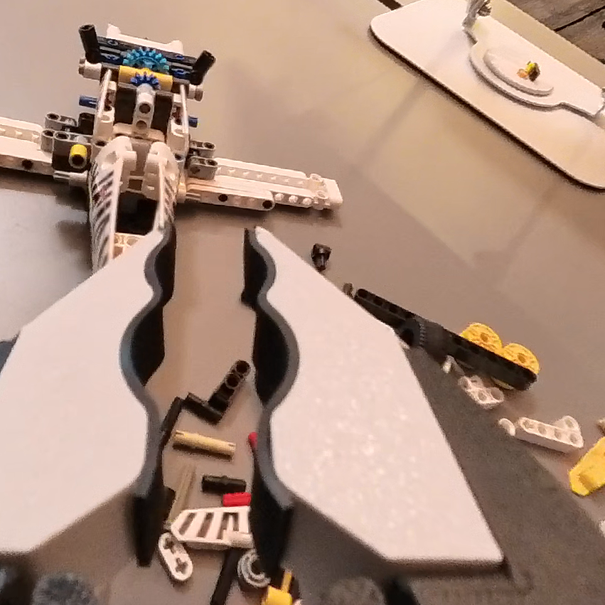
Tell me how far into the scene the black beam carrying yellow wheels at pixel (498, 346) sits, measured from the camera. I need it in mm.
It's about 292 millimetres away.
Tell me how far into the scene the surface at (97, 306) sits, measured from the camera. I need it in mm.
It's about 98 millimetres away.
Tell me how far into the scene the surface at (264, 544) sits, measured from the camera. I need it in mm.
It's about 81 millimetres away.
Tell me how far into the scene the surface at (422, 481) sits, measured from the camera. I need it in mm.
It's about 76 millimetres away.
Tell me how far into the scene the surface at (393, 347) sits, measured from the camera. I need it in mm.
It's about 98 millimetres away.
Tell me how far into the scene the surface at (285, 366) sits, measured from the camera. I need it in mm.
It's about 99 millimetres away.
